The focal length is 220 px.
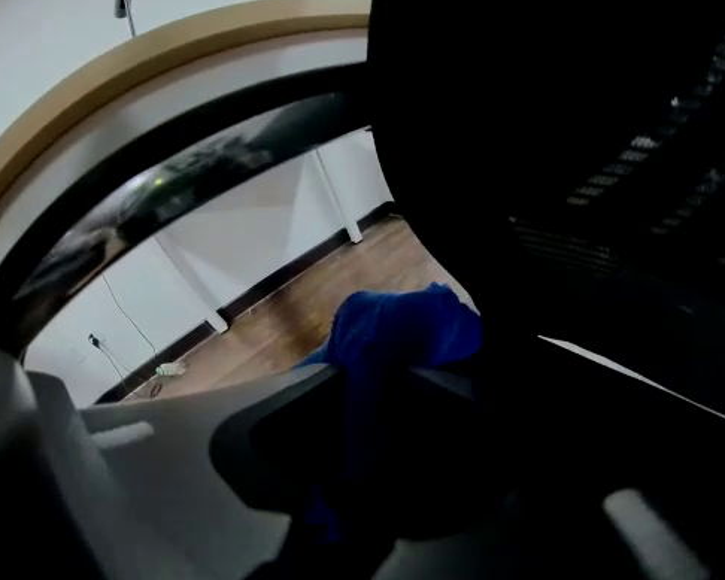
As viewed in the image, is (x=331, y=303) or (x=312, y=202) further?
(x=312, y=202)

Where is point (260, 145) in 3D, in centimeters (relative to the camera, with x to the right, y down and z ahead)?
(-4.4, -5.9, 7.8)

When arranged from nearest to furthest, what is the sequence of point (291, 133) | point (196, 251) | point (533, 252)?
point (291, 133)
point (533, 252)
point (196, 251)

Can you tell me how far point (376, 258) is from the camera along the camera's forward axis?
115.8cm

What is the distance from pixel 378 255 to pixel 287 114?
1107mm

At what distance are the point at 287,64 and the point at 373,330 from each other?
0.230 meters

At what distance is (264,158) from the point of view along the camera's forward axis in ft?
0.272

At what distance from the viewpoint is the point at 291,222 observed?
45.32 inches

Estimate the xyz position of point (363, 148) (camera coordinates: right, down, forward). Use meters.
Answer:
(-0.001, -0.842, 1.180)

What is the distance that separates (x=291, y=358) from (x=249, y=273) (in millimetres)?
555

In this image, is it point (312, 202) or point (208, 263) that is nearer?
point (208, 263)

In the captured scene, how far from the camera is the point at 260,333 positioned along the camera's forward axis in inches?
40.11

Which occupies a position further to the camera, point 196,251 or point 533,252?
point 196,251

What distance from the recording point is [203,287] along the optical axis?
3.374ft

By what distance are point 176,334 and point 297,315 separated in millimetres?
695

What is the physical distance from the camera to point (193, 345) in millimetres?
1082

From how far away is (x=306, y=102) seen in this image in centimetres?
7.5

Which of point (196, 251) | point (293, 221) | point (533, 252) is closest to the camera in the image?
point (533, 252)

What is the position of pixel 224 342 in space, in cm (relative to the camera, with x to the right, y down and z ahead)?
(-68.6, 27.8, 104.8)

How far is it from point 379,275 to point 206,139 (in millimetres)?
1000

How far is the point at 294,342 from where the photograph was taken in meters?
0.910

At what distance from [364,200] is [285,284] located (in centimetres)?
70.3

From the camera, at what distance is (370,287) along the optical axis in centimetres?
101.0
